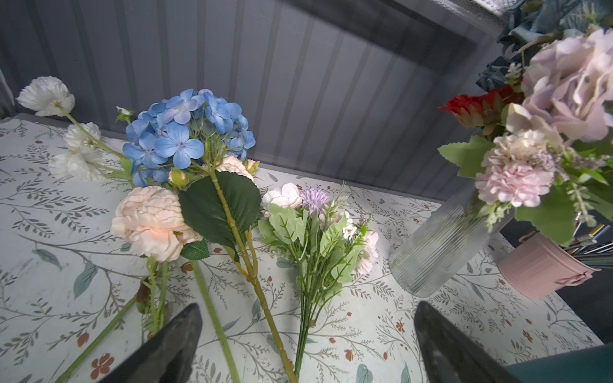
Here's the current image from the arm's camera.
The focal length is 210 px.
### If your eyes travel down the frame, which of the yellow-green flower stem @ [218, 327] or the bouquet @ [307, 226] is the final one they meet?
The yellow-green flower stem.

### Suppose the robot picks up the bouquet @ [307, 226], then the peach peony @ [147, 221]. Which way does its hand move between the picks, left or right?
Left.

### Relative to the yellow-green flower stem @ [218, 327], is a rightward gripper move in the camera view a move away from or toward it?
Away from.

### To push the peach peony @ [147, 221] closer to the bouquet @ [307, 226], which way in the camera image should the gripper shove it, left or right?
Right.

